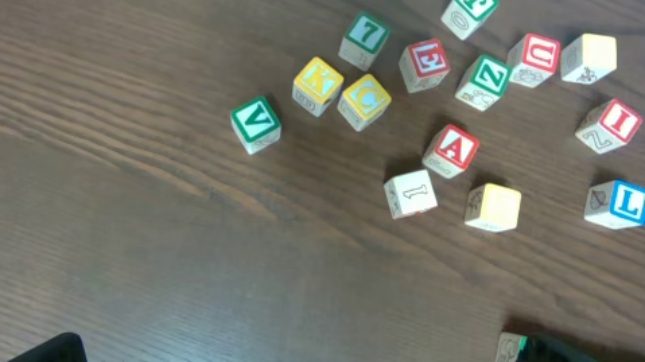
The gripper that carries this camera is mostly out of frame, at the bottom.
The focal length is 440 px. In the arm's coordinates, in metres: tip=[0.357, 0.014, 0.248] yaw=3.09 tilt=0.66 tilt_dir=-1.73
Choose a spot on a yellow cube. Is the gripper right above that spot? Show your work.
Yellow cube: at (493, 199)
Going straight down, the gripper lands at: (268, 310)
Offset right in the picture ≈ 0.173 m
Offset up in the picture ≈ 0.087 m
Picture right, in the arm's axes = (cos(yaw), sin(yaw)) = (cos(3.09), sin(3.09)) = (-0.999, 0.052)
Picture up, in the arm's axes = (-sin(yaw), cos(yaw)) = (-0.052, -0.999)
Move = offset right · picture right + offset up · picture up = 0.173 · (-0.999, 0.052) + 0.087 · (-0.052, -0.999) = (-0.177, -0.078) m
New position = tip + move = (0.357, 0.014) + (-0.177, -0.078) = (0.180, -0.064) m
Distance to move = √((-0.177)² + (-0.078)²) = 0.193 m
Lined up (within 0.02 m)? 0.193 ≥ 0.02, so no
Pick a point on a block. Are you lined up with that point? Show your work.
Block: at (473, 7)
Going straight down, the gripper lands at: (268, 310)
Offset right in the picture ≈ 0.166 m
Offset up in the picture ≈ 0.254 m
Picture right, in the arm's axes = (cos(yaw), sin(yaw)) = (cos(3.09), sin(3.09)) = (-0.999, 0.052)
Picture up, in the arm's axes = (-sin(yaw), cos(yaw)) = (-0.052, -0.999)
Move = offset right · picture right + offset up · picture up = 0.166 · (-0.999, 0.052) + 0.254 · (-0.052, -0.999) = (-0.179, -0.245) m
New position = tip + move = (0.357, 0.014) + (-0.179, -0.245) = (0.178, -0.231) m
Distance to move = √((-0.179)² + (-0.245)²) = 0.303 m
Lined up (within 0.02 m)? 0.303 ≥ 0.02, so no
